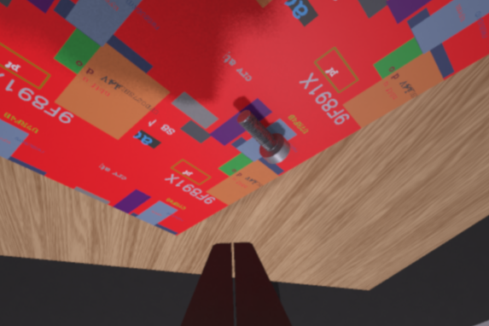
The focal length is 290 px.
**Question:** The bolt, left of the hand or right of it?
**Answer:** right

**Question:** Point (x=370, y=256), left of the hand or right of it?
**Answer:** right

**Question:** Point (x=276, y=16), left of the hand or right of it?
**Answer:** right

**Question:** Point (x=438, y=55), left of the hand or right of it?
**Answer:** right

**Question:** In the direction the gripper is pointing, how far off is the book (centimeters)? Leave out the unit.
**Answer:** 5.9

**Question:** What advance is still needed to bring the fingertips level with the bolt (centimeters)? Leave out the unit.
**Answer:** 5.0

